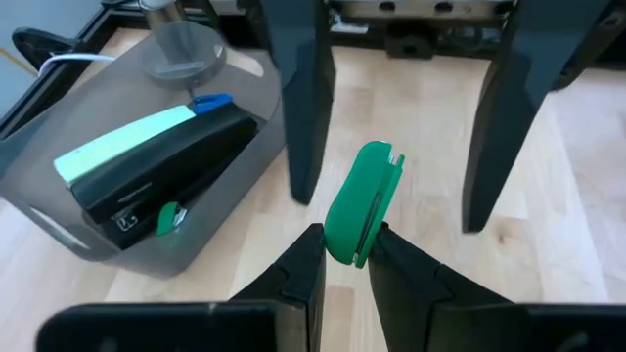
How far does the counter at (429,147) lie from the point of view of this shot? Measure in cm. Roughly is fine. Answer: Roughly 30 cm
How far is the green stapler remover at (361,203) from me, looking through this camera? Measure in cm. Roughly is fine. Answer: Roughly 9 cm
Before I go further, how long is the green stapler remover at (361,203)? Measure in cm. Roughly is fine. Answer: Roughly 4 cm
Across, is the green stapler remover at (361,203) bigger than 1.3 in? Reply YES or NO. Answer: NO
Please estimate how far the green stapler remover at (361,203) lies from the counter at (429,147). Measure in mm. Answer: Roughly 233 mm
